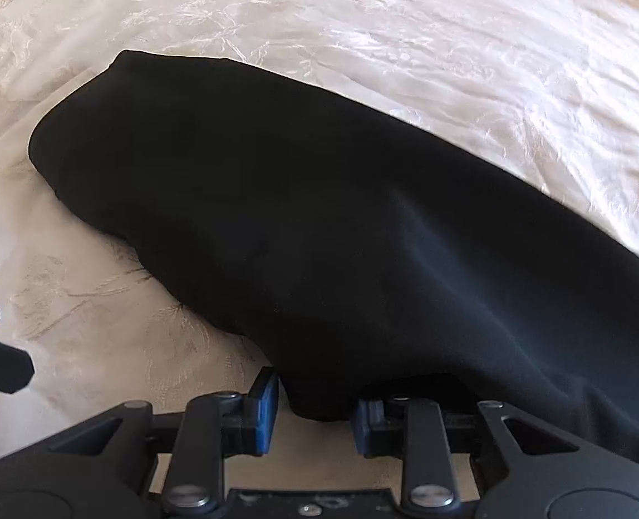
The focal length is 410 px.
[request] Which is the more distant of point (557, 7) and point (565, 33)?
[reply] Point (557, 7), by depth.
[request] Which has the lower depth value, point (104, 365) or point (265, 18)?
[reply] It looks like point (104, 365) is nearer.
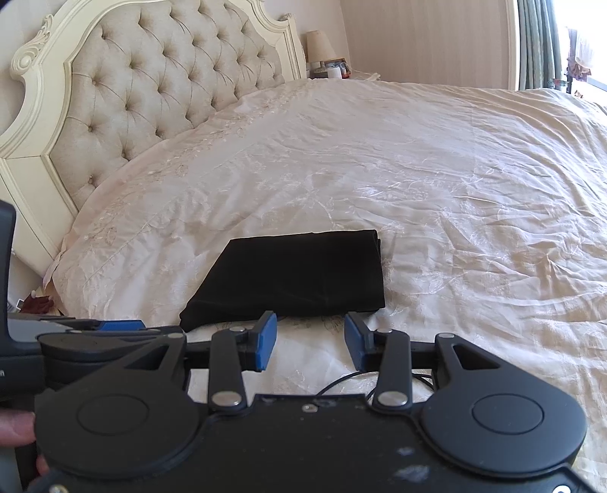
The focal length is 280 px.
[request] Which is the more distant of point (185, 191) and point (201, 258)?
[reply] Point (185, 191), by depth.
[request] Which has the lower depth value, point (368, 296) or point (90, 207)?
[reply] It looks like point (368, 296) is nearer.
